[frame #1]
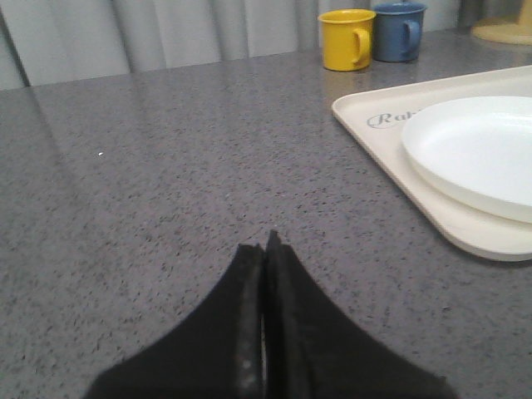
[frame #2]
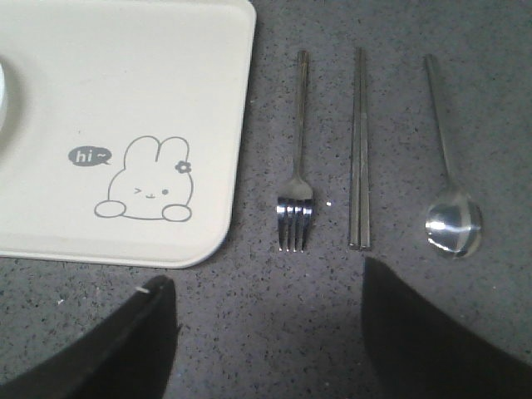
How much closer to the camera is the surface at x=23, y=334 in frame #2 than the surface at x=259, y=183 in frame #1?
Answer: 9 centimetres.
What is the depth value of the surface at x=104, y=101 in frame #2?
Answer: About 33 centimetres.
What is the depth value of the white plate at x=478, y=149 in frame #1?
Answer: About 35 centimetres.
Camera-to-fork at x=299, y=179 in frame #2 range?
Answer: About 29 centimetres.
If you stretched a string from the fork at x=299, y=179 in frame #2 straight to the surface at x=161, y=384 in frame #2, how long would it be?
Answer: About 21 centimetres.
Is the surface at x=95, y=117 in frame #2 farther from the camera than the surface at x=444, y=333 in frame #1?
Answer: Yes.
